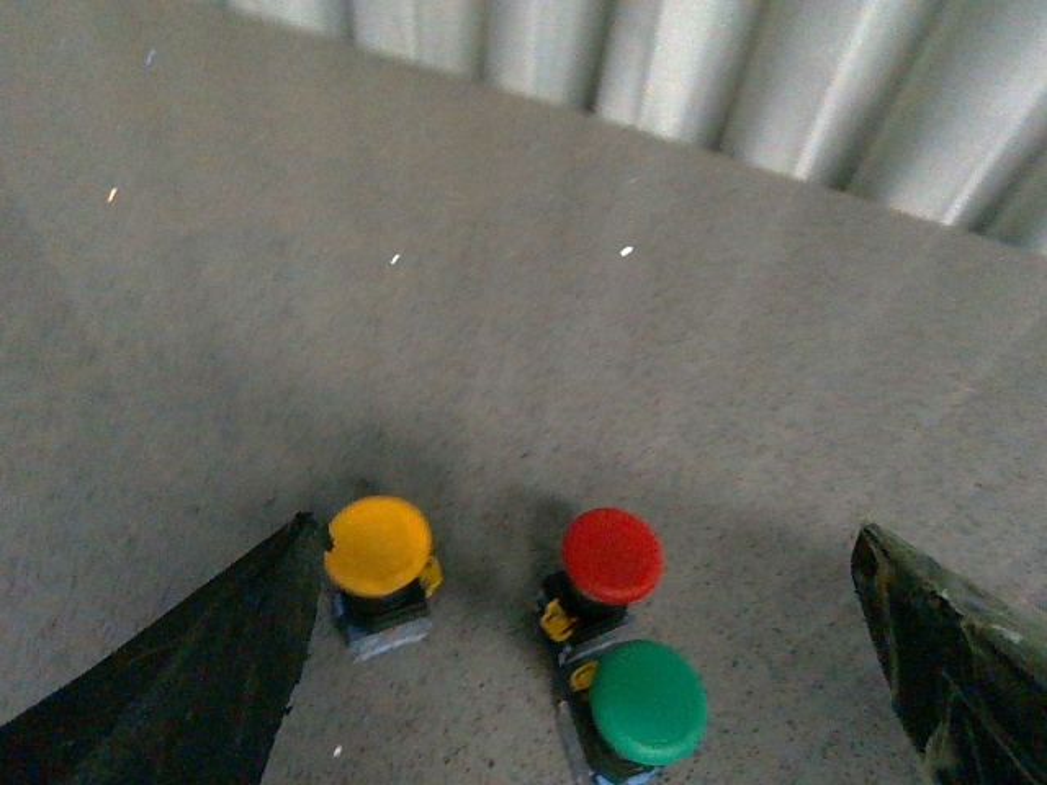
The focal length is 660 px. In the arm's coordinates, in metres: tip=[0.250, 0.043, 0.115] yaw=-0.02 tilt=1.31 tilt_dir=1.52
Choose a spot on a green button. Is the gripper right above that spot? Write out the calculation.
Green button: pixel (650, 702)
Spot straight below the gripper: below the picture
Offset right in the picture ≈ 0.050 m
Offset up in the picture ≈ 0.021 m
Picture right, in the arm's axes = (cos(yaw), sin(yaw)) = (cos(-0.02), sin(-0.02)) = (1.000, -0.020)
Picture up, in the arm's axes = (-sin(yaw), cos(yaw)) = (0.020, 1.000)
Move = offset right × picture right + offset up × picture up = 0.050 × (1.000, -0.020) + 0.021 × (0.020, 1.000) = (0.050, 0.020) m
Target = tip + move = (0.250, 0.043) + (0.050, 0.020) = (0.300, 0.063) m
Distance to move = √(0.050² + 0.020²) = 0.054 m
Lined up (within 0.02 m)? 0.054 ≥ 0.02, so no
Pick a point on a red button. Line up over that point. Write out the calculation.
Red button: pixel (614, 555)
Spot straight below the gripper: below the picture
Offset right in the picture ≈ 0.042 m
Offset up in the picture ≈ 0.071 m
Picture right, in the arm's axes = (cos(yaw), sin(yaw)) = (cos(-0.02), sin(-0.02)) = (1.000, -0.020)
Picture up, in the arm's axes = (-sin(yaw), cos(yaw)) = (0.020, 1.000)
Move = offset right × picture right + offset up × picture up = 0.042 × (1.000, -0.020) + 0.071 × (0.020, 1.000) = (0.043, 0.070) m
Target = tip + move = (0.250, 0.043) + (0.043, 0.070) = (0.293, 0.113) m
Distance to move = √(0.043² + 0.070²) = 0.082 m
Lined up before moving (within 0.02 m)? 0.082 ≥ 0.02, so no
